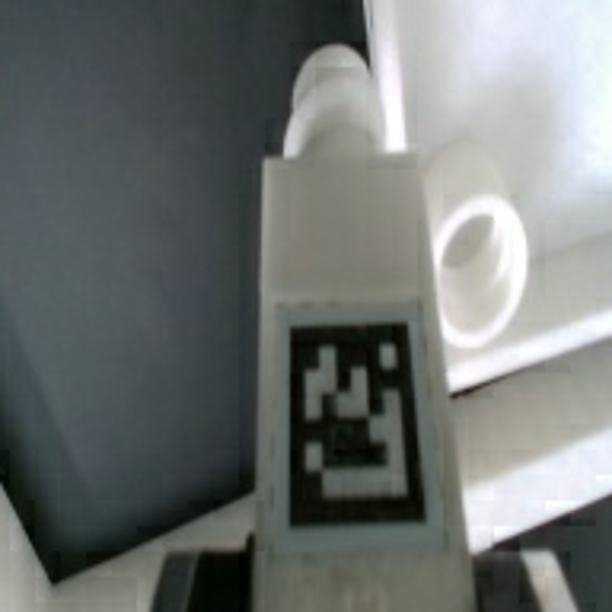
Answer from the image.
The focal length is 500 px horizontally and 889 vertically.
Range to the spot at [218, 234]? ~194 mm
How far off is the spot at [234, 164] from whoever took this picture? ~185 mm
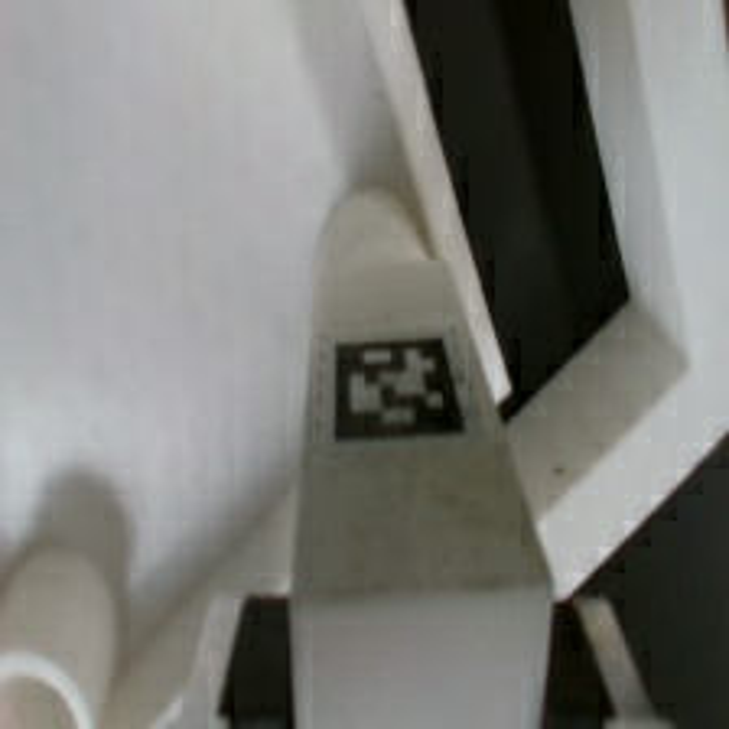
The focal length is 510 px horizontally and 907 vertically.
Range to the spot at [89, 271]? ~139 mm
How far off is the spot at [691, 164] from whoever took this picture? ~127 mm
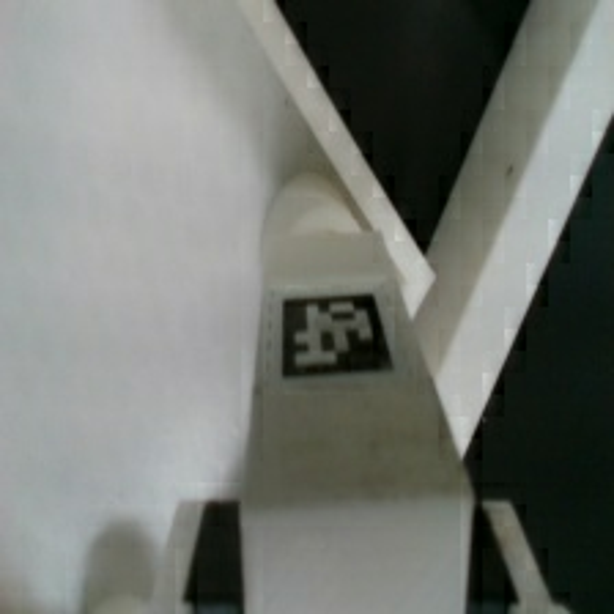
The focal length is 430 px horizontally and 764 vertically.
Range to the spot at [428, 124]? ~156 mm
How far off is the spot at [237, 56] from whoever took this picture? ~134 mm
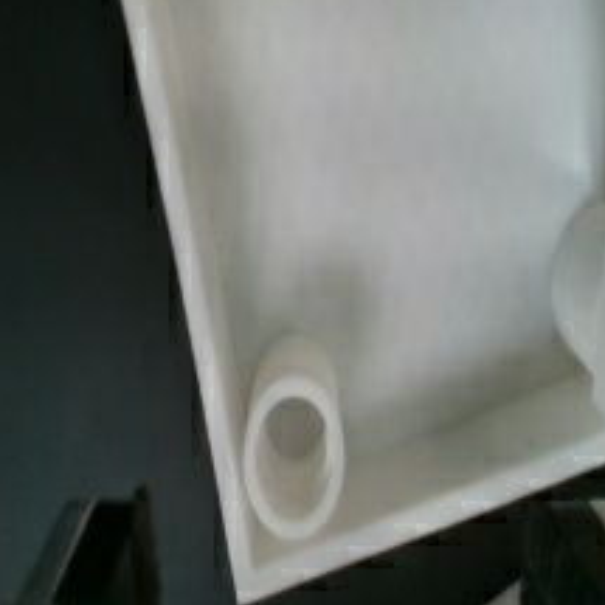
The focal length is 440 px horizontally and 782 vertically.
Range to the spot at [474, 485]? ~150 mm
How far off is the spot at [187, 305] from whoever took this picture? ~139 mm
